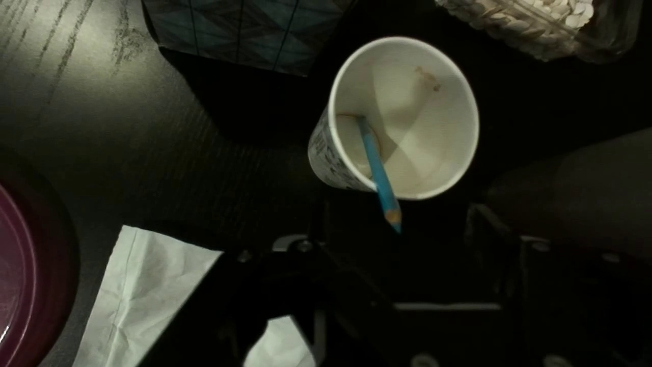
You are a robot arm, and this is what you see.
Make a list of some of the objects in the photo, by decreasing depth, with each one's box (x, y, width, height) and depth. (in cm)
1. clear plastic container: [435, 0, 208, 63], 35.1 cm
2. white paper cup: [308, 37, 171, 163], 24.8 cm
3. white paper: [73, 226, 242, 141], 24.2 cm
4. patterned tissue box: [143, 0, 213, 75], 23.4 cm
5. dark red bowl: [0, 155, 79, 212], 22.3 cm
6. blue colored pencil: [357, 116, 45, 118], 15.5 cm

